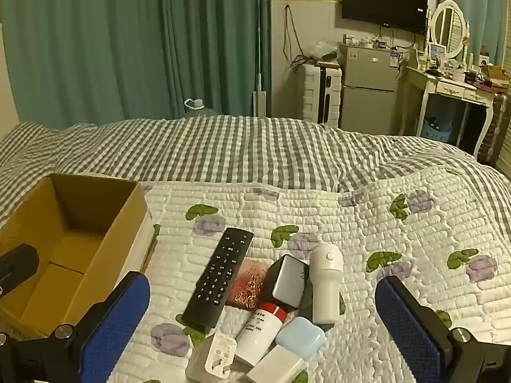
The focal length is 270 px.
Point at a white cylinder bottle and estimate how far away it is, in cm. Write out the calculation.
Position in the image: (326, 284)
Opposite edges: (312, 286), (341, 286)
Size in the image = 341 - 312 = 29 px
True size ≈ 3.4 cm
Distance = focal length × true size / size in the image = 270 × 3.4 / 29 = 31.7 cm
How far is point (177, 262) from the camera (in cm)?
35.4
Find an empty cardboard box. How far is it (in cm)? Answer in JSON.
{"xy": [75, 235], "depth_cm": 37.1}
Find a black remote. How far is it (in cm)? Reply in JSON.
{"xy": [220, 279], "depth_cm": 32.9}
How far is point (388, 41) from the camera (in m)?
1.78
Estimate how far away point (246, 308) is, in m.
0.32
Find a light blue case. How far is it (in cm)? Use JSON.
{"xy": [301, 337], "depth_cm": 27.9}
